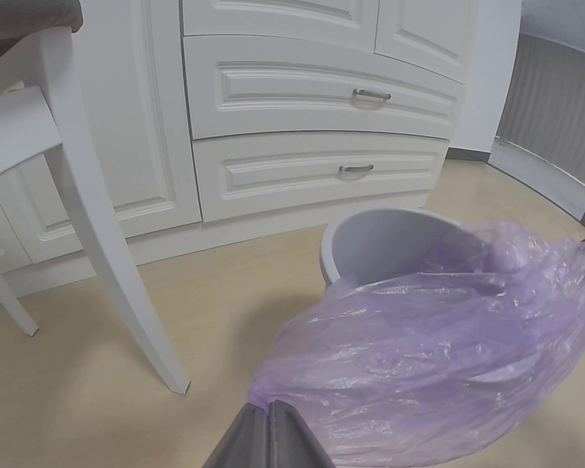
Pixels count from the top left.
closer: the spot at (302, 451) or the spot at (170, 226) ... the spot at (302, 451)
depth of the spot at (190, 400) ... 294 mm
distance to the spot at (96, 295) minus distance to the spot at (114, 240) ... 269 mm
the spot at (396, 189) distance from lens ... 771 mm
depth to the spot at (185, 260) ... 549 mm
line length the spot at (170, 226) to the spot at (185, 260) ... 94 mm
